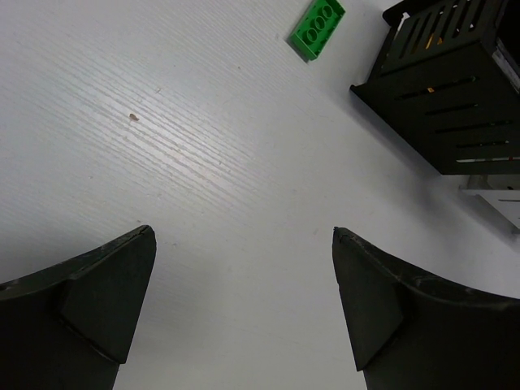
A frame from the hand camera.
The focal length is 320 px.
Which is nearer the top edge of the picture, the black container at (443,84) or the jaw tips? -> the black container at (443,84)
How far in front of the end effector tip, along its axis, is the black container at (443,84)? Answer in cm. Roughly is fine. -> approximately 17 cm
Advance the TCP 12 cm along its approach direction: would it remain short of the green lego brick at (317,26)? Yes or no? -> yes
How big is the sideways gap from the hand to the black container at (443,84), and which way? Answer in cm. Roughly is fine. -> 17 cm to the right
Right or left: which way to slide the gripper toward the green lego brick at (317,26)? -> right
